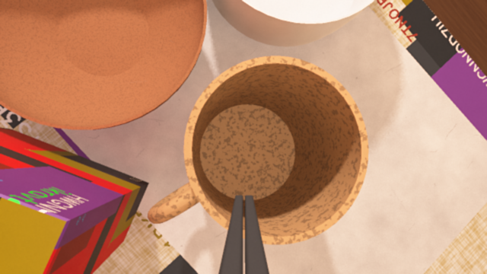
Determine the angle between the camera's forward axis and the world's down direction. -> 8 degrees
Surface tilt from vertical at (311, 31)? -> 2 degrees
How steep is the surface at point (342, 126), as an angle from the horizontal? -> 90 degrees
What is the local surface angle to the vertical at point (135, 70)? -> 66 degrees
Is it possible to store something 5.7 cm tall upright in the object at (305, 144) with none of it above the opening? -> Yes
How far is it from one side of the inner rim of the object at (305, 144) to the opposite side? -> 9.2 cm
